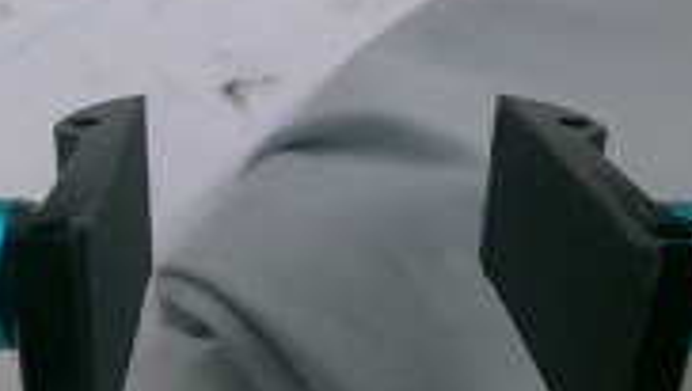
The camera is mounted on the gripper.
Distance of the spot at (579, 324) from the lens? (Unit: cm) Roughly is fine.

around 9 cm

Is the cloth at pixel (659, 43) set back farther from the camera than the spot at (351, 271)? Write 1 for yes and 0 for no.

1

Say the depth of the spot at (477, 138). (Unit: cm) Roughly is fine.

around 18 cm

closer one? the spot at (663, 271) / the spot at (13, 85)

the spot at (663, 271)

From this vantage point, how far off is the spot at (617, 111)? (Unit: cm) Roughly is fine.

around 19 cm

